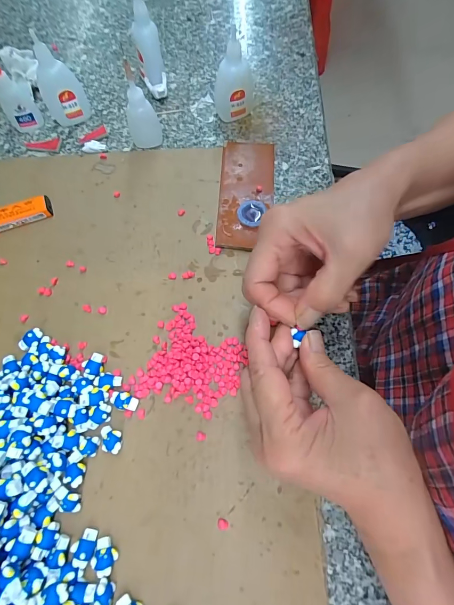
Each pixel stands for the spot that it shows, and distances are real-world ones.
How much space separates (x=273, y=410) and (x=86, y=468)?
17.1 cm

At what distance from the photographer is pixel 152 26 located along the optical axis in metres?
0.359

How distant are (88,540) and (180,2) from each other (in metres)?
0.673

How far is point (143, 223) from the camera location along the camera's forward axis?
330 mm

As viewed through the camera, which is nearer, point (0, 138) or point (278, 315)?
point (278, 315)

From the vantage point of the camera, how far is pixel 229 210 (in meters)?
0.329

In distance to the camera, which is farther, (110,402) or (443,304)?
(110,402)

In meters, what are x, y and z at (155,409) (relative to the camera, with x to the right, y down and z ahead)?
(-0.060, 0.090, 0.266)

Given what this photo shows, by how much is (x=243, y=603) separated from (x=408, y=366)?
204 mm

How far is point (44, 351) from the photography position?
273 mm

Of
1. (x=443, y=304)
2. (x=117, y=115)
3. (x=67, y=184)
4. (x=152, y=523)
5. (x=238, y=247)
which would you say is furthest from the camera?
(x=117, y=115)

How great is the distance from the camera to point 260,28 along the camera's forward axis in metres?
0.453

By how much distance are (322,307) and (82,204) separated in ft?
0.918

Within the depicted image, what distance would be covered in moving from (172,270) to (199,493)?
19.4 cm

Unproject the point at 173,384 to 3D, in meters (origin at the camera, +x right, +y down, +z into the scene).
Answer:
(-0.045, 0.069, 0.267)

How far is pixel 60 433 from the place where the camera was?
0.822 ft

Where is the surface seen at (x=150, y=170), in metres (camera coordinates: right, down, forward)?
(-0.087, -0.150, 0.357)

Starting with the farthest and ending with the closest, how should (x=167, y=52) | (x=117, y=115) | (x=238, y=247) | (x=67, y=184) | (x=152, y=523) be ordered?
(x=167, y=52)
(x=117, y=115)
(x=67, y=184)
(x=238, y=247)
(x=152, y=523)

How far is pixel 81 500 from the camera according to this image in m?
0.240

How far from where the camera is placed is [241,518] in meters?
0.237

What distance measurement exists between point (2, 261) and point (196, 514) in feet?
0.968

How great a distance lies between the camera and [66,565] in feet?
0.724

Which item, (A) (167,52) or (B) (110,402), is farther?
(A) (167,52)
